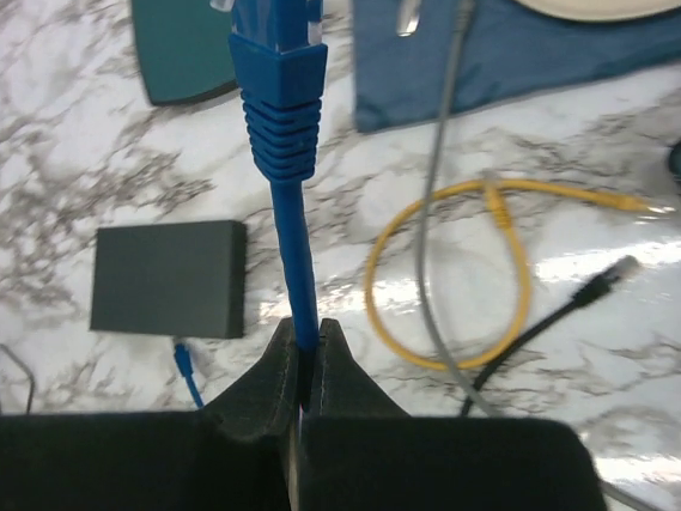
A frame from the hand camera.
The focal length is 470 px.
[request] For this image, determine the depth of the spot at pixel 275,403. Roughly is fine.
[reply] 0.08 m
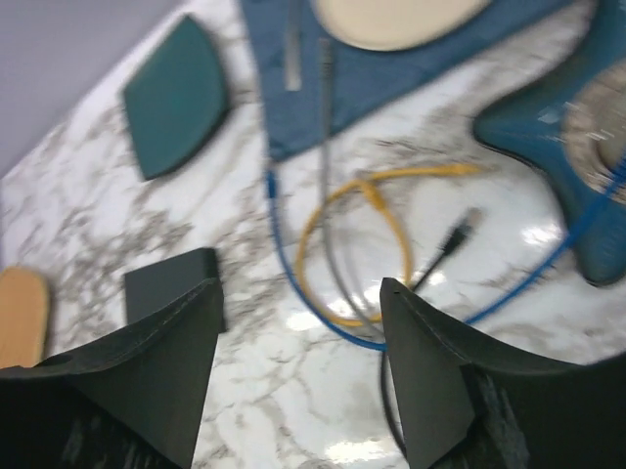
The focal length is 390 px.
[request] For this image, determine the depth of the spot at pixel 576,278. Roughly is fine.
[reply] 0.27 m
